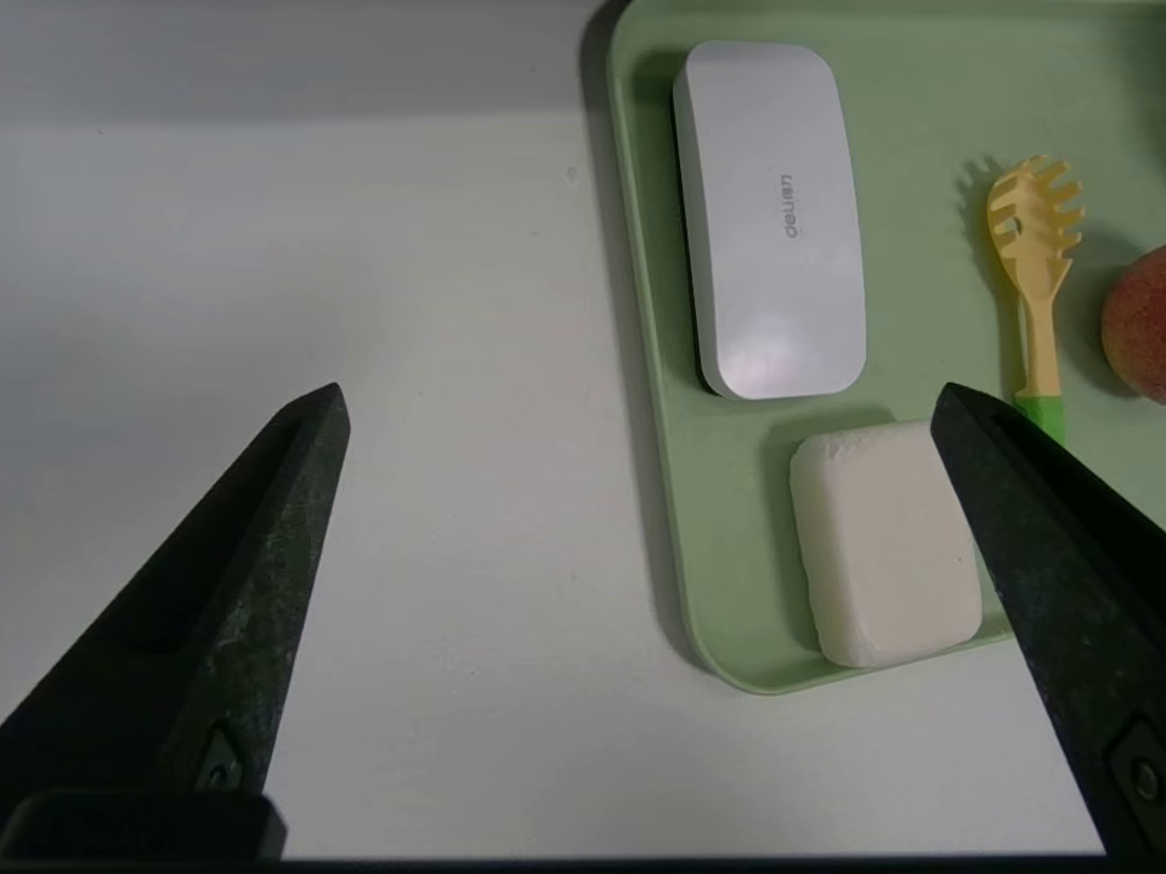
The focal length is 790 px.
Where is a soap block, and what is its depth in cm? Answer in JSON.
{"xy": [888, 554], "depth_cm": 28.1}
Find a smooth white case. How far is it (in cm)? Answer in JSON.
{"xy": [758, 111], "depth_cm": 27.8}
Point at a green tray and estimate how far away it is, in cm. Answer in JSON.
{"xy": [980, 83], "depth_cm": 34.4}
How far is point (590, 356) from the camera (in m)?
0.291
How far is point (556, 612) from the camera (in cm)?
28.1
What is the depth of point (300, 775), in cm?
25.6
